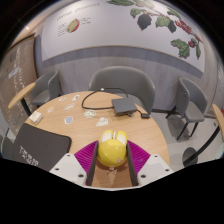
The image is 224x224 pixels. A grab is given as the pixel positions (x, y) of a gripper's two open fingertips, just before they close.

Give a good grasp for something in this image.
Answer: [[110, 104], [122, 120]]

